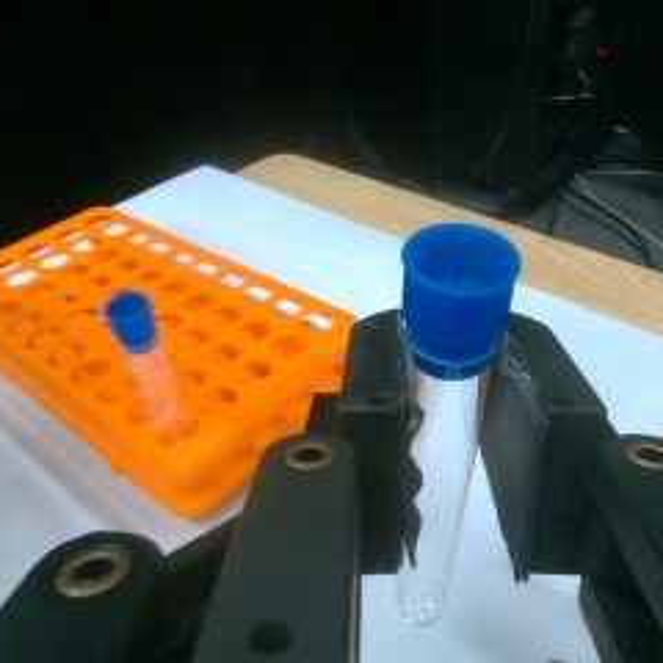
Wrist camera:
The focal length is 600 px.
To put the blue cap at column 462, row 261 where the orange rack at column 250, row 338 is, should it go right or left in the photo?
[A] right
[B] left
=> B
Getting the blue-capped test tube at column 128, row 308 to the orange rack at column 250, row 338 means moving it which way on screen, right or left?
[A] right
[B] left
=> A
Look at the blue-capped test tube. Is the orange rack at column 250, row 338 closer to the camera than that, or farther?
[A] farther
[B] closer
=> A
